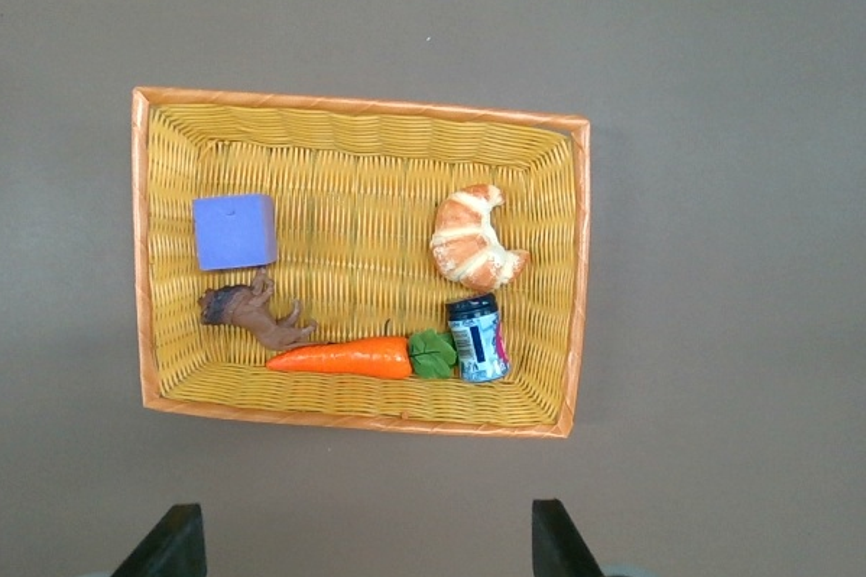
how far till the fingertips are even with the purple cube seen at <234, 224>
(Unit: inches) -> Looks like 13 inches.
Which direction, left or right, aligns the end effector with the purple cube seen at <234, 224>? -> Left, no doubt.
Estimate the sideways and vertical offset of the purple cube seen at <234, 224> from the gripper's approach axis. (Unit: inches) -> You'd move 5 inches left and 4 inches up.
